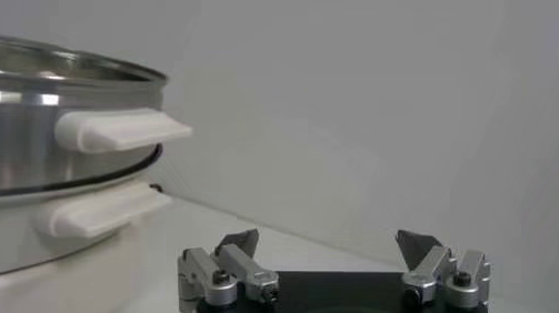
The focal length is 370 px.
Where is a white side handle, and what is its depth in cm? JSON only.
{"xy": [120, 128], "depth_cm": 23.7}
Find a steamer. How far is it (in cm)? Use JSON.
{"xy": [30, 145], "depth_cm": 21.6}
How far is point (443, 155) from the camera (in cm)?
51.1
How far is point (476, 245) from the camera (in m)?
0.521
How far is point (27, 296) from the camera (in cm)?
24.5
